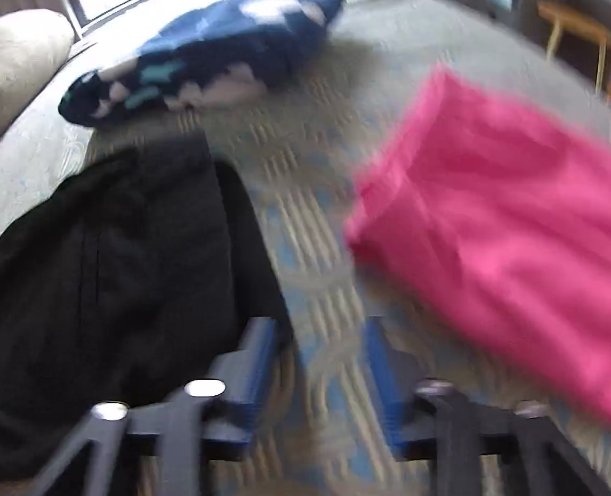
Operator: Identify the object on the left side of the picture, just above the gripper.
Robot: It is a piece of black fabric that looks like a folded garment.
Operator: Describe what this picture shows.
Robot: A two-fingered gripper is held over a patterned fabric surface where black, bright pink and navy patterned pieces of cloth are laid out.
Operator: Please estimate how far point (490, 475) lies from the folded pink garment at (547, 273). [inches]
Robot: 4
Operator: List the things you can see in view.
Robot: In view are a black cloth, a pink cloth, a navy patterned cloth, a patterned cover, part of a pale rounded cushion-like object, wooden legs in the background and two gripper fingers.
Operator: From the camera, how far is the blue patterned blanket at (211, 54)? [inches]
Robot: 10
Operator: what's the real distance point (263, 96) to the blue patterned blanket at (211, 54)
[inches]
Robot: 3
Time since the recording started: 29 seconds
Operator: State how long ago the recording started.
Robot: 29 seconds ago
